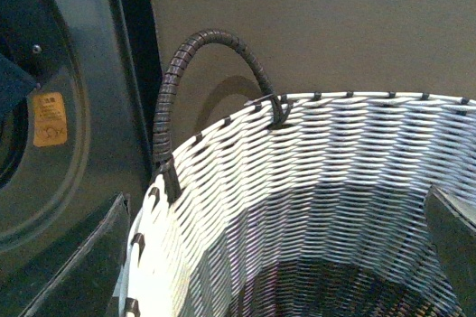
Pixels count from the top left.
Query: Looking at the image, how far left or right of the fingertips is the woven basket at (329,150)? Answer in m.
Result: Right 0.089 m.
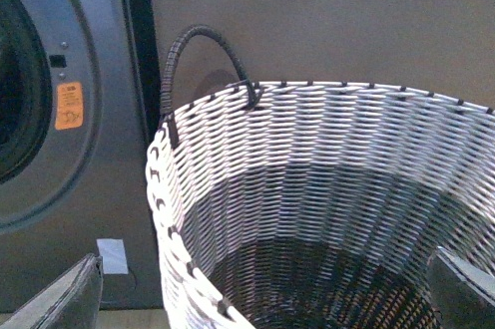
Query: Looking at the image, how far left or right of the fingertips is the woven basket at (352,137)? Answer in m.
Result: Right 0.142 m.
